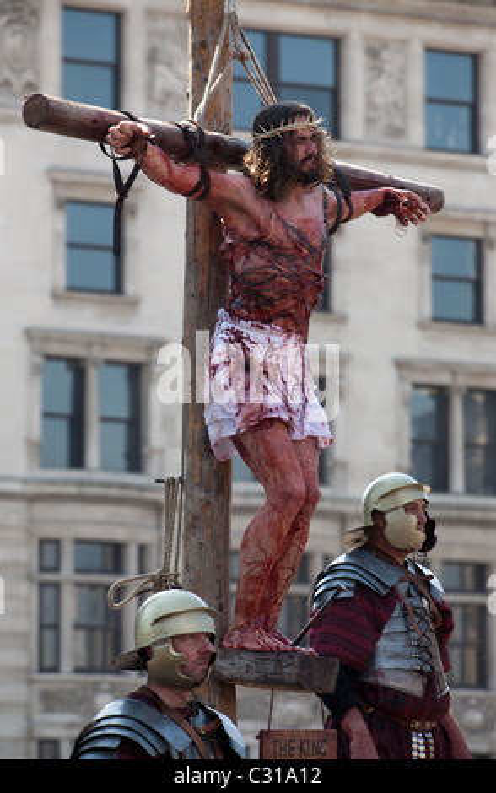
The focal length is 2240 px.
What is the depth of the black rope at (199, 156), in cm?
970.3
